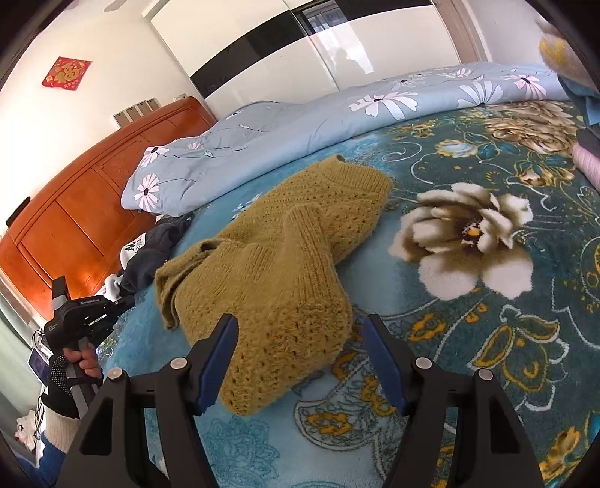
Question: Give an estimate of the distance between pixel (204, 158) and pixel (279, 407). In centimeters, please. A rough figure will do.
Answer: 101

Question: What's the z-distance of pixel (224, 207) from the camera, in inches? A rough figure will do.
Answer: 24

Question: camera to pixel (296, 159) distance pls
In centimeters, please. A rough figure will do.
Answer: 59

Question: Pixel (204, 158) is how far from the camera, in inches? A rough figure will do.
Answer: 35

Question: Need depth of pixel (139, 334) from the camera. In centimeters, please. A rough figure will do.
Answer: 36

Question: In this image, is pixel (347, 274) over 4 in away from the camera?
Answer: yep

